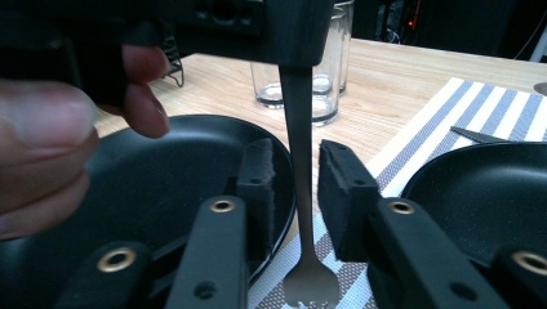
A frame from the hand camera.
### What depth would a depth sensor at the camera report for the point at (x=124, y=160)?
Approx. 26 centimetres.

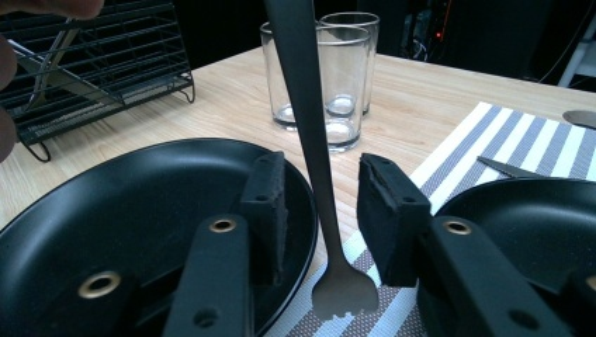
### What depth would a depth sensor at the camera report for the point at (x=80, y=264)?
Approx. 20 centimetres.

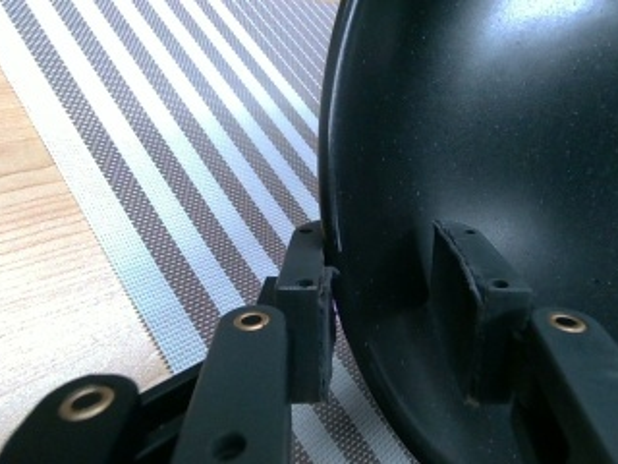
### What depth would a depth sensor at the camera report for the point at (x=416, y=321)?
Approx. 10 centimetres.

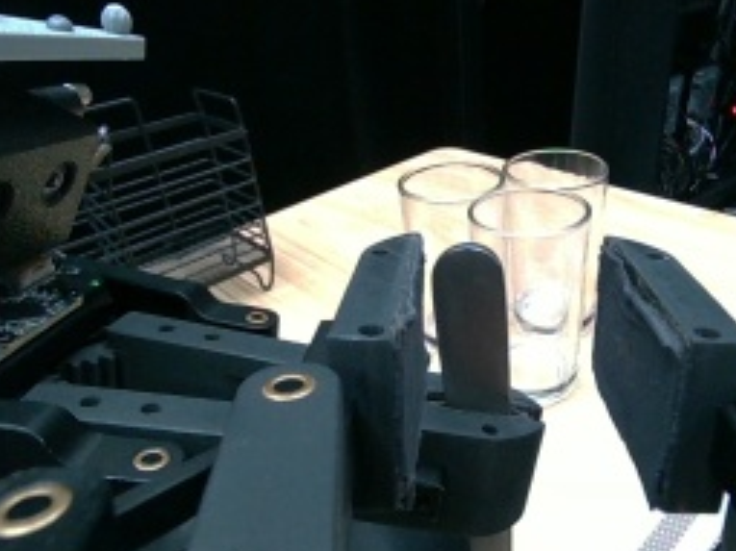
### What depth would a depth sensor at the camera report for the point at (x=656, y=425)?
Approx. 8 centimetres.

